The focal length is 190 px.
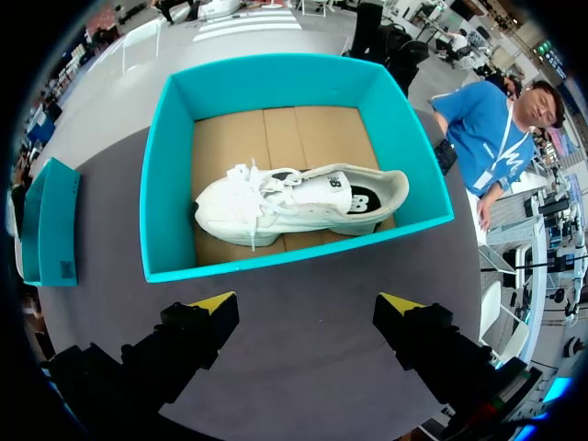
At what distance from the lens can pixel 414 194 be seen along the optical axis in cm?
27.6

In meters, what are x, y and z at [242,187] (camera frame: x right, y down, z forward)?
(-0.079, -0.046, 0.222)

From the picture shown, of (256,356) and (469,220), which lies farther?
(469,220)

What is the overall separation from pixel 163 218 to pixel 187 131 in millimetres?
189

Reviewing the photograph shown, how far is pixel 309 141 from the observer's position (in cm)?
33.5

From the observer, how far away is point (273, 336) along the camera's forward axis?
0.27 meters

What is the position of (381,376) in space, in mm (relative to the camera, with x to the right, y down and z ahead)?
(153, 311, 288)

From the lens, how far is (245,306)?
0.28 metres

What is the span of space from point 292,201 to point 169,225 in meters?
0.16

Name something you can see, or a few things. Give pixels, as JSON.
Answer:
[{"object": "white lace-up sneaker", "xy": [294, 205]}]

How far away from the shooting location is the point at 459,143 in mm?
577

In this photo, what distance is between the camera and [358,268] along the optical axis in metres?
0.32

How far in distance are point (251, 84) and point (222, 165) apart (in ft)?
0.50

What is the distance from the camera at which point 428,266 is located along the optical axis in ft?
1.13

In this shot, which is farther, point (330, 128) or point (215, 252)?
point (330, 128)

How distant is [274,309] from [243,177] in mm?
201

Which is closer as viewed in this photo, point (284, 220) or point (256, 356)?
point (284, 220)

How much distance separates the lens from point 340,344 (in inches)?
11.37
